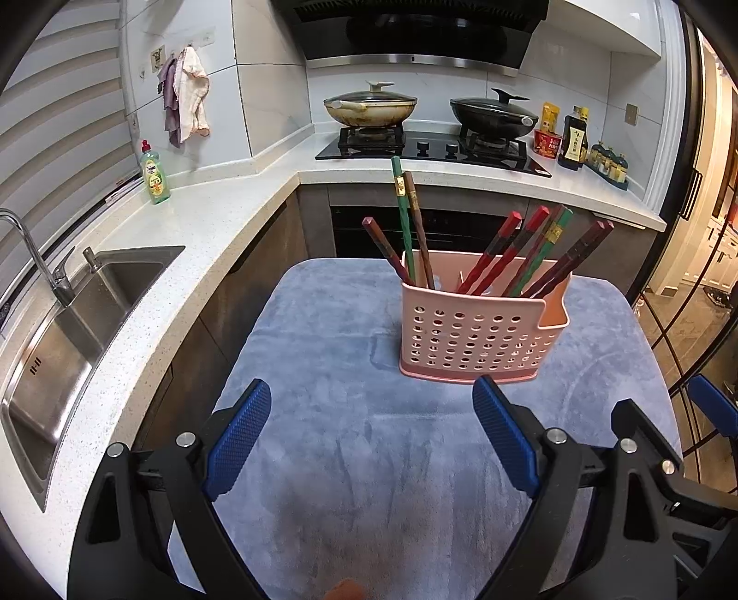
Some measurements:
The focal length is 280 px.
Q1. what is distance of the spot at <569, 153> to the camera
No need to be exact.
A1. Depth: 79 cm.

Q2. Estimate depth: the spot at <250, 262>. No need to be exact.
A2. About 58 cm.

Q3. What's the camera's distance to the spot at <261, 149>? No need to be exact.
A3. Looks like 76 cm.

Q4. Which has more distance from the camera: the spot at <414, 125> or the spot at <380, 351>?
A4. Farther: the spot at <414, 125>

